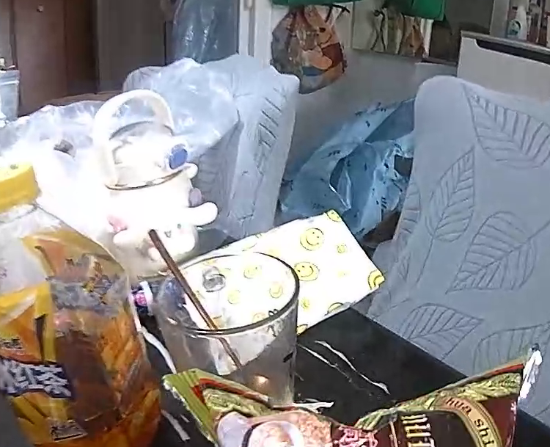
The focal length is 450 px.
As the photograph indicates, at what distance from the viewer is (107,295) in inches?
9.01

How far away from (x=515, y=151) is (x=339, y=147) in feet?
3.693

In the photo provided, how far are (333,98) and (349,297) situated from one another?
1.830 meters

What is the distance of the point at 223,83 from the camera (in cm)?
58.5

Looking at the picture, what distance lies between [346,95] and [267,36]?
1.611 feet

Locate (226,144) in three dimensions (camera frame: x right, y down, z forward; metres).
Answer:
(-0.063, -0.103, 0.573)

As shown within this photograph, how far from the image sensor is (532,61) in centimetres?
128.3

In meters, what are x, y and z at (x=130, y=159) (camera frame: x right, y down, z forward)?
(-0.131, -0.062, 0.395)

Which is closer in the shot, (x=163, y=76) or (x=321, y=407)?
(x=321, y=407)

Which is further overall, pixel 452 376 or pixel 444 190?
pixel 444 190

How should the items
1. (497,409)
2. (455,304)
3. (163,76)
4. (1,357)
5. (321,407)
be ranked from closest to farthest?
(497,409)
(1,357)
(321,407)
(455,304)
(163,76)

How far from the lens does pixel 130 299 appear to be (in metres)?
0.256

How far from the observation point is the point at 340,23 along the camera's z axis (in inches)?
79.47

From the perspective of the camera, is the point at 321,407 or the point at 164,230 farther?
the point at 164,230

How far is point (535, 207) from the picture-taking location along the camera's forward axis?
1.603 ft

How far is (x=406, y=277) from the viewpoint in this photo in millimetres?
596

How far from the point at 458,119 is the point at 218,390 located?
1.760ft

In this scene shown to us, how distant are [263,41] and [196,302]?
1.792 m

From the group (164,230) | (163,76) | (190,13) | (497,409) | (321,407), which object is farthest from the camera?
(190,13)

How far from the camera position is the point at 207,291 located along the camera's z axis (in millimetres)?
295

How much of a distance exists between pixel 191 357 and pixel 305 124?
189.4 centimetres

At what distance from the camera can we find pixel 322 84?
77.56 inches

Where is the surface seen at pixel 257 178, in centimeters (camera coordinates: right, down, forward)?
(-2.2, -5.5, 55.1)
